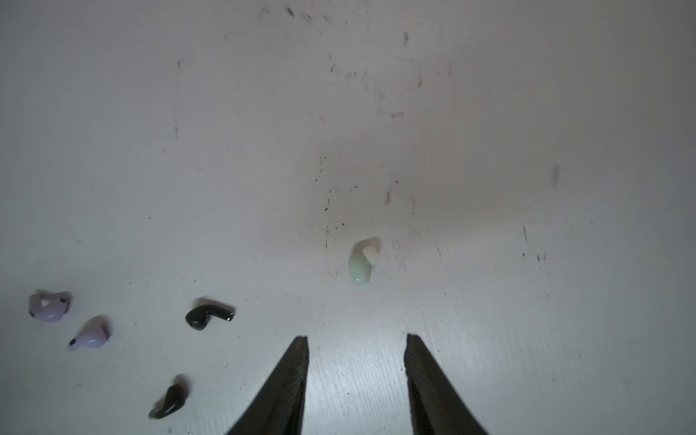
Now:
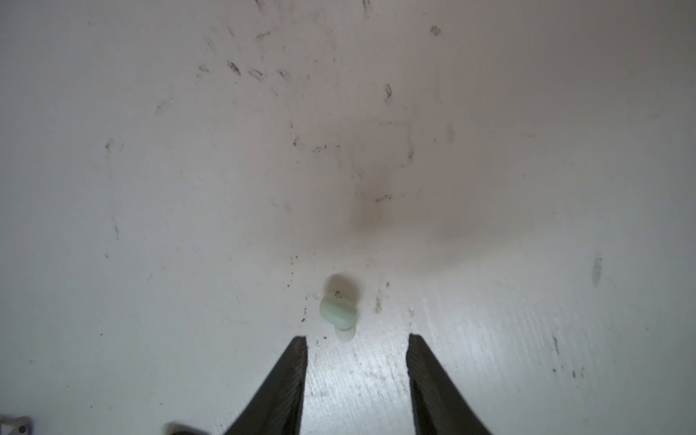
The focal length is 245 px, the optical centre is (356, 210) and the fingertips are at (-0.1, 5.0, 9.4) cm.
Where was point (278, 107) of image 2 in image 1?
[321, 42]
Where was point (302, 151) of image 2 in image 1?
[337, 76]
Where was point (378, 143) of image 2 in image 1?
[396, 73]
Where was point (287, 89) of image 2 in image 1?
[329, 30]
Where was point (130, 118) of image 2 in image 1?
[201, 42]
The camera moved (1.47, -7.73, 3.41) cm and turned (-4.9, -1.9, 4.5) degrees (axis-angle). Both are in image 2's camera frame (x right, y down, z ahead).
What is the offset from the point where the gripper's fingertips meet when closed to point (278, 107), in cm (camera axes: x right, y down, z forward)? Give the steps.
Match in image 1: (321, 42)
Lens distortion: small, but non-square pixels can throw off triangulation
Depth by eye ≈ 14.4 cm
Right of the camera ≈ -4.6 cm
Down from the camera ≈ -5.7 cm
From the fingertips = (right, down, depth) − fingertips = (-4.6, -5.7, 14.4) − (-0.1, 5.0, 9.4) = (-4.5, -10.7, 5.0) cm
Between the fingers? no
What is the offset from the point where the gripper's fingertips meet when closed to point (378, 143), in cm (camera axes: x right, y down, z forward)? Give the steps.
Match in image 1: (396, 73)
Lens distortion: small, but non-square pixels can throw off triangulation
Depth by eye ≈ 13.8 cm
Right of the camera ≈ 1.2 cm
Down from the camera ≈ -3.5 cm
From the fingertips = (right, down, depth) − fingertips = (1.2, -3.5, 13.8) − (-0.1, 5.0, 9.4) = (1.3, -8.5, 4.4) cm
Between the fingers? no
